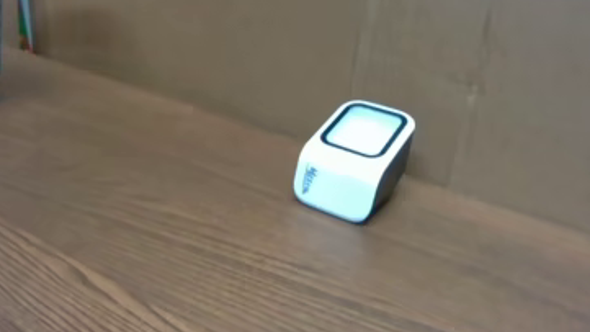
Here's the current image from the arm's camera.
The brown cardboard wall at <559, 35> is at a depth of 54.5 cm.
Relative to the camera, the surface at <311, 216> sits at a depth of 54.1 cm.
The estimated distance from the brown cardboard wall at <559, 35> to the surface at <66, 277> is 51.8 cm.
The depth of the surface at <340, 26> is 67.2 cm.
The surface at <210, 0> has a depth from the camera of 77.1 cm.
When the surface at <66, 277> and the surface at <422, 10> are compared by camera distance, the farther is the surface at <422, 10>.
